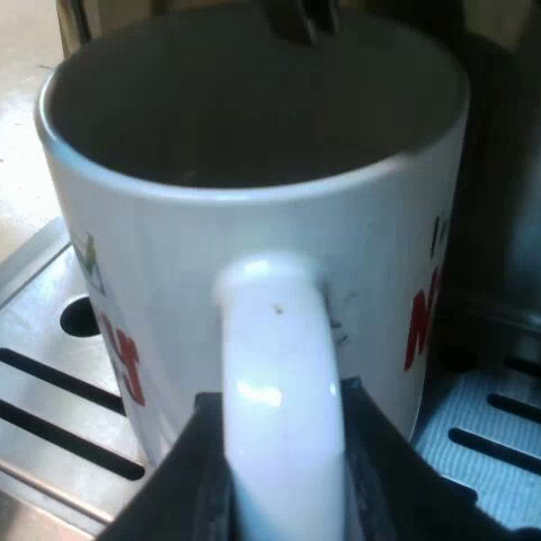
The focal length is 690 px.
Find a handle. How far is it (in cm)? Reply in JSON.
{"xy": [282, 371], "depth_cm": 9.5}
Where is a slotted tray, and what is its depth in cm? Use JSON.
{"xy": [10, 384], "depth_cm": 20.2}
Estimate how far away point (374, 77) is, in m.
0.16
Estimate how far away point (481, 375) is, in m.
0.20
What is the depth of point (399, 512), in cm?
7.2
